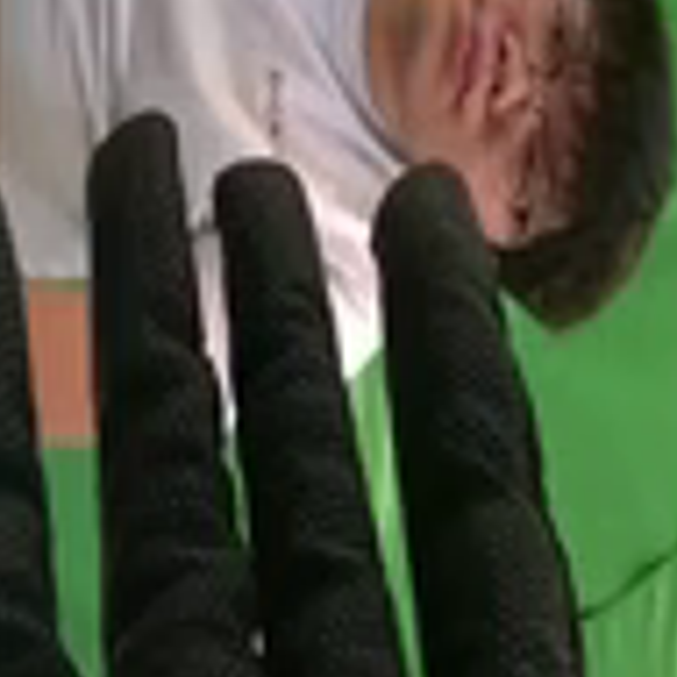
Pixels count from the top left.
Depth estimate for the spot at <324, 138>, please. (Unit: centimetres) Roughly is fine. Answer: 74
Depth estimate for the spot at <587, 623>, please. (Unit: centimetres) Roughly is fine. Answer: 158
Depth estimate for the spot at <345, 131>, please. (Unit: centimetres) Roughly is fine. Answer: 74
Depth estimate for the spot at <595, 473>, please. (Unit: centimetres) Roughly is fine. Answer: 156
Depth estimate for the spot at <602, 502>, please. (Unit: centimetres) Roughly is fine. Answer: 157
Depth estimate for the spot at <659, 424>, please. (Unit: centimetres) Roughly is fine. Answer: 157
